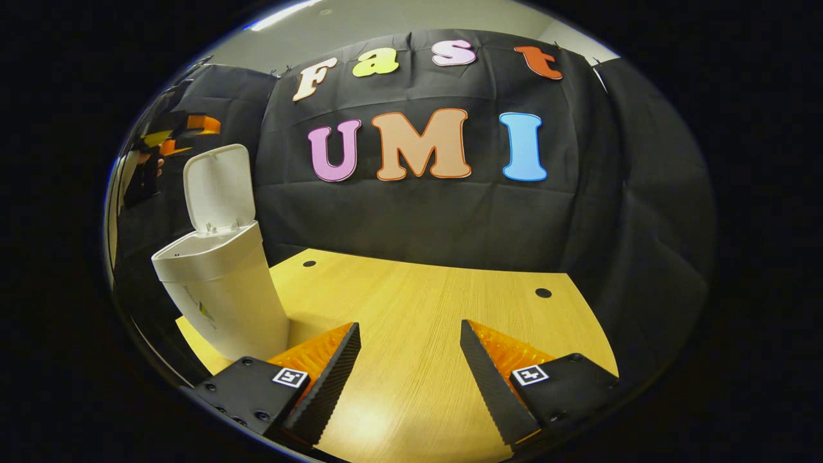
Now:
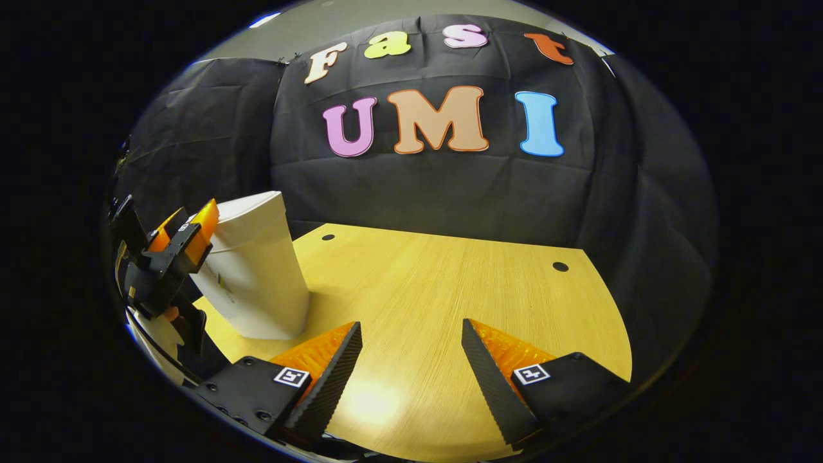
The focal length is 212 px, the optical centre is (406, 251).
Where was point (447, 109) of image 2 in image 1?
[430, 134]
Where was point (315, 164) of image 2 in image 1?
[299, 187]
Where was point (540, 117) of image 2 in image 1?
[524, 139]
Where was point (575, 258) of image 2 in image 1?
[558, 283]
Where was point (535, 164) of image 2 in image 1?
[518, 190]
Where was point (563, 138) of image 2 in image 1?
[547, 161]
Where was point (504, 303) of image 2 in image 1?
hidden
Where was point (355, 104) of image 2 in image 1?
[339, 126]
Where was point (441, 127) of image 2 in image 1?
[424, 152]
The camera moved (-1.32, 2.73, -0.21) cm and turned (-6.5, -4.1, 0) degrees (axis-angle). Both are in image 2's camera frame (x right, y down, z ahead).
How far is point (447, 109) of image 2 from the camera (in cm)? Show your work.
Match in image 1: (430, 134)
Lens distortion: too large to triangulate
Depth ≈ 56.7 cm
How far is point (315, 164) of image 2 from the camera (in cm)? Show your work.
Match in image 1: (299, 187)
Lens distortion: too large to triangulate
Depth ≈ 85.8 cm
